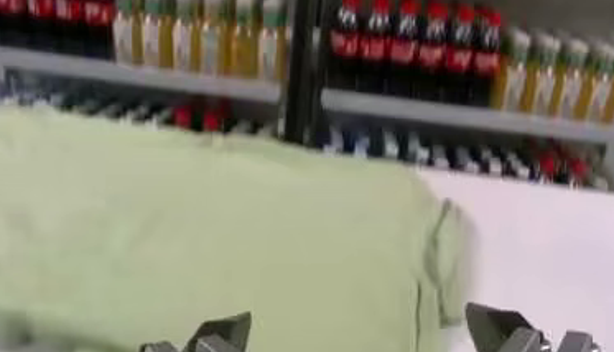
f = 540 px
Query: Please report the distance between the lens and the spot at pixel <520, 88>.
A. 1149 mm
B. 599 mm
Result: A.
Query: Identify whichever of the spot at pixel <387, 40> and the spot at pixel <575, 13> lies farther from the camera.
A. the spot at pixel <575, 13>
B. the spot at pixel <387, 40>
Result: A.
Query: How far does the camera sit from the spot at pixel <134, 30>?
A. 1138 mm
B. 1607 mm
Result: A.
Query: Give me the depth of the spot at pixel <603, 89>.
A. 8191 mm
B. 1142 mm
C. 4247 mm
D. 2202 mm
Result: B.
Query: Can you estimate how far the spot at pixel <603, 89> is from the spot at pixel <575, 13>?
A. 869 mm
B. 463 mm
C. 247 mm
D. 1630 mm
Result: C.
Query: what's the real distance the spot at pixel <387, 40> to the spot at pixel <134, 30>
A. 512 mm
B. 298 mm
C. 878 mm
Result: A.
